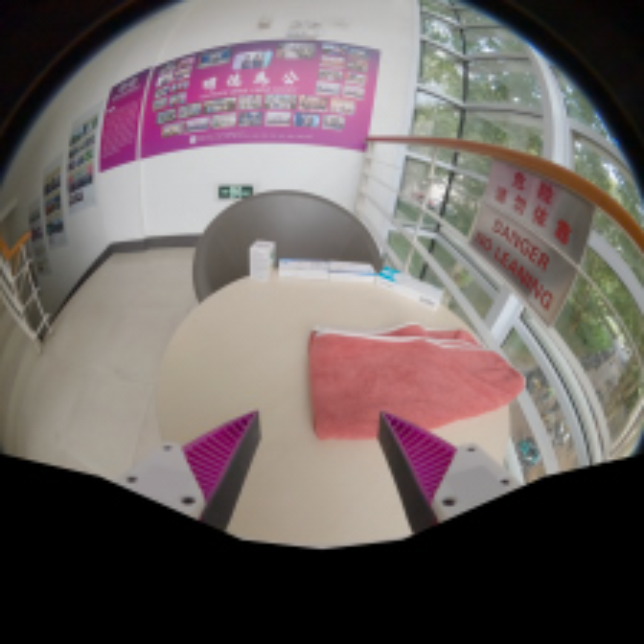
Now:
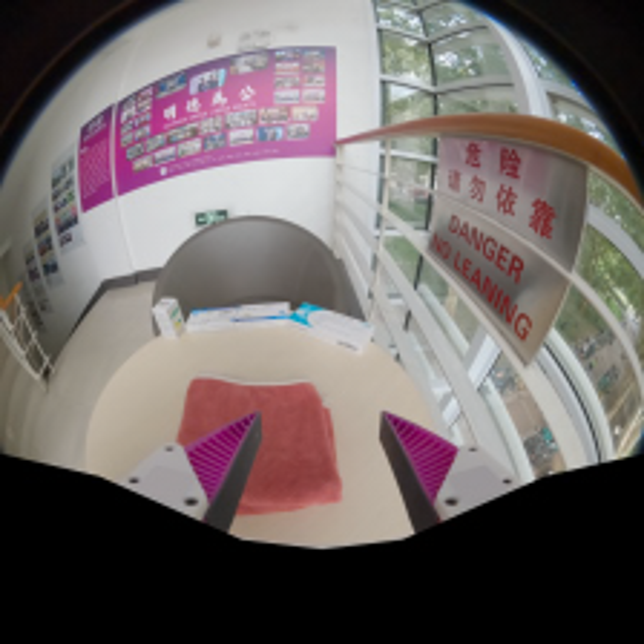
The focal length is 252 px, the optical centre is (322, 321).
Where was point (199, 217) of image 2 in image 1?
[223, 189]
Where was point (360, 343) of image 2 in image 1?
[437, 300]
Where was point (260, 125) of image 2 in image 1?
[298, 110]
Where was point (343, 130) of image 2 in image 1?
[376, 129]
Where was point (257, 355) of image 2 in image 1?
[357, 300]
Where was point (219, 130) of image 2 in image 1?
[257, 109]
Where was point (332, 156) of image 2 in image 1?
[362, 151]
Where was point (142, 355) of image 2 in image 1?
[229, 292]
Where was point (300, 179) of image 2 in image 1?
[328, 167]
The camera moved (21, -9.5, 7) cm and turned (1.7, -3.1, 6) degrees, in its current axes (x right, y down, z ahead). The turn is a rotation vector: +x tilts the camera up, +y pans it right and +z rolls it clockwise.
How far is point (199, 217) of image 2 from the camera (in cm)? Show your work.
In image 1: (223, 189)
Lens distortion: too large to triangulate
Depth by eye ≈ 198.3 cm
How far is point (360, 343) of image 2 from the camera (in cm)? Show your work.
In image 1: (437, 300)
Lens distortion: too large to triangulate
Depth by eye ≈ 43.2 cm
